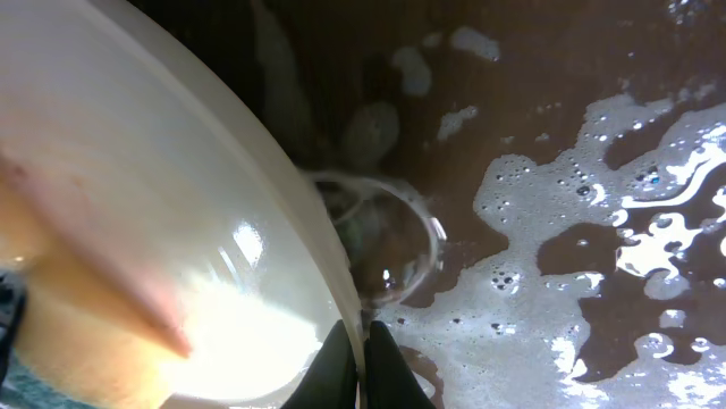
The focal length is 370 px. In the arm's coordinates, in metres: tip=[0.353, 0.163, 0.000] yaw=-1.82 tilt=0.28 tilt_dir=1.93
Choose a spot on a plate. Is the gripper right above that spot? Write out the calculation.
Plate: at (171, 193)
Where the gripper would land: (365, 314)
Offset right in the picture ≈ -0.046 m
Offset up in the picture ≈ 0.035 m
Picture right, in the arm's axes = (cos(yaw), sin(yaw)) = (cos(-1.82), sin(-1.82)) = (-0.247, -0.969)
Picture up, in the arm's axes = (-sin(yaw), cos(yaw)) = (0.969, -0.247)
Move = offset right × picture right + offset up × picture up = -0.046 × (-0.247, -0.969) + 0.035 × (0.969, -0.247) = (0.045, 0.036) m
Target = tip + move = (0.353, 0.163) + (0.045, 0.036) = (0.398, 0.199) m
Length of the move = √(0.045² + 0.036²) = 0.058 m
Lined up (within 0.02 m)? 0.058 ≥ 0.02, so no
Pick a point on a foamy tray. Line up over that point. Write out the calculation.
Foamy tray: at (590, 228)
Where the gripper would land: (365, 314)
Offset right in the picture ≈ 0.045 m
Offset up in the picture ≈ 0.038 m
Picture right, in the arm's axes = (cos(yaw), sin(yaw)) = (cos(-1.82), sin(-1.82)) = (-0.247, -0.969)
Picture up, in the arm's axes = (-sin(yaw), cos(yaw)) = (0.969, -0.247)
Move = offset right × picture right + offset up × picture up = 0.045 × (-0.247, -0.969) + 0.038 × (0.969, -0.247) = (0.026, -0.053) m
Target = tip + move = (0.353, 0.163) + (0.026, -0.053) = (0.379, 0.110) m
Length of the move = √(0.026² + (-0.053)²) = 0.059 m
Lined up before the move (within 0.02 m)? 0.059 ≥ 0.02, so no
